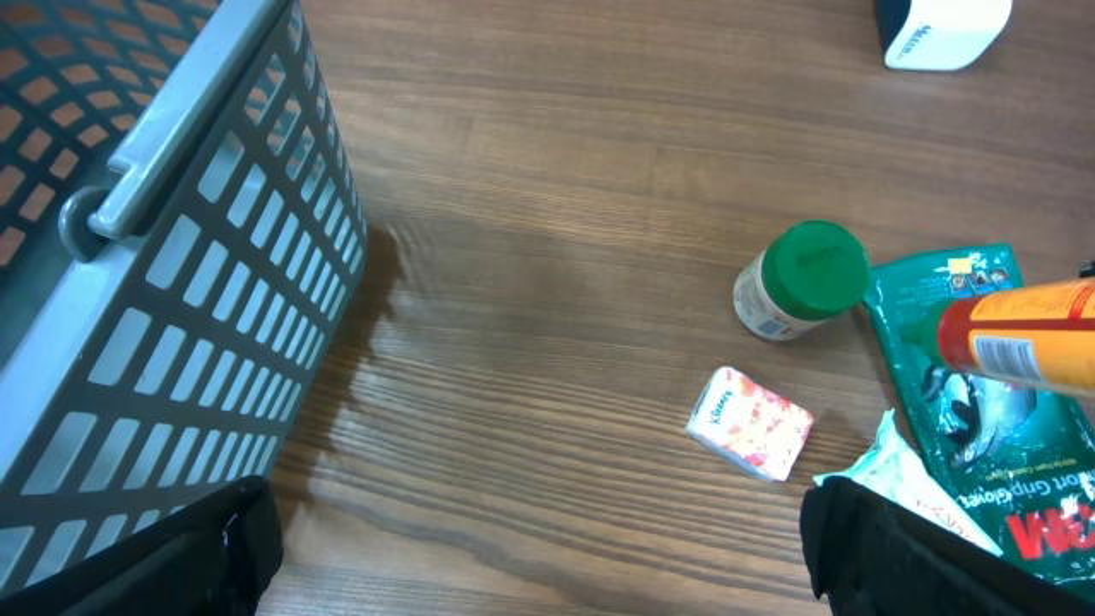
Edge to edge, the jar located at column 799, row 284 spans 63 mm.
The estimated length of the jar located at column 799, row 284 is 99 mm.
